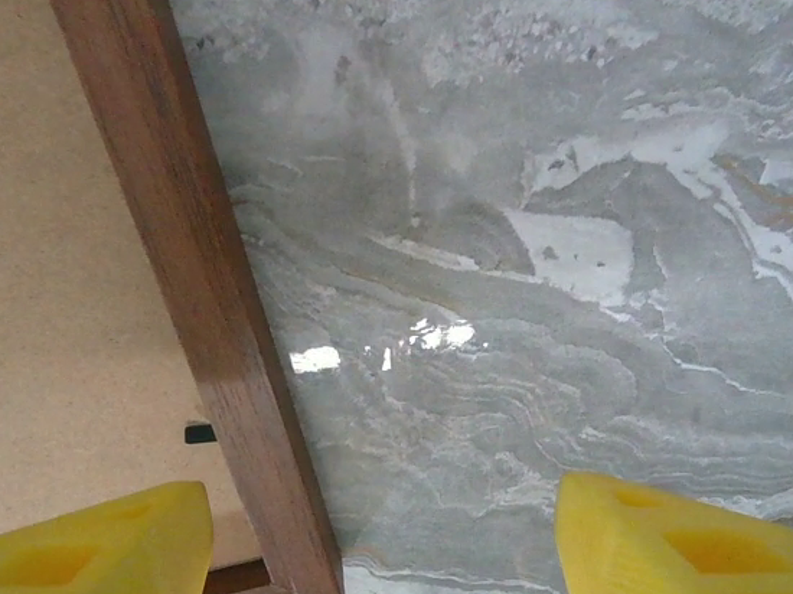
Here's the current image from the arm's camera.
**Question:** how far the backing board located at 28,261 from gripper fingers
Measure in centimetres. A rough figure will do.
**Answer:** ~9 centimetres.

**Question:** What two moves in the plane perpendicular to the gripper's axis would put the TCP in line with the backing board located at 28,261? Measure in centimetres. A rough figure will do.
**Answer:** Move 7 centimetres left and 3 centimetres up.

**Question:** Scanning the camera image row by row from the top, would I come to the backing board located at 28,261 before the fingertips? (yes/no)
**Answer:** Yes.

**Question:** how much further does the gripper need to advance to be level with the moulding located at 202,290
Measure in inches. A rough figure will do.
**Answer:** ~1 inch.

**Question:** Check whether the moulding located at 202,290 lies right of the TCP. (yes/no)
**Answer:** No.

